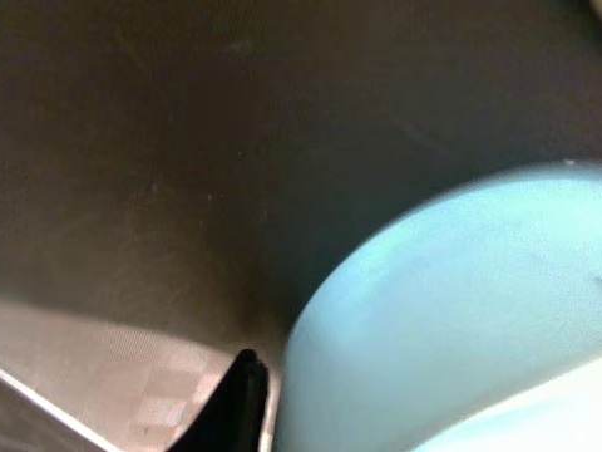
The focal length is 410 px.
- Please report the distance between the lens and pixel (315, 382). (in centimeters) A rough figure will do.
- 8 centimeters
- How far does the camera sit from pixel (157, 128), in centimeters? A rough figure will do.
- 6 centimeters
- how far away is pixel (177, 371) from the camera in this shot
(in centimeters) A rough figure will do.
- 10 centimeters
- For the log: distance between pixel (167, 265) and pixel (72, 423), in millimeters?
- 60 millimeters
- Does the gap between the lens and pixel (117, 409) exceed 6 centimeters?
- yes
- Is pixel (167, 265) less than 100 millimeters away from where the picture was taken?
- yes
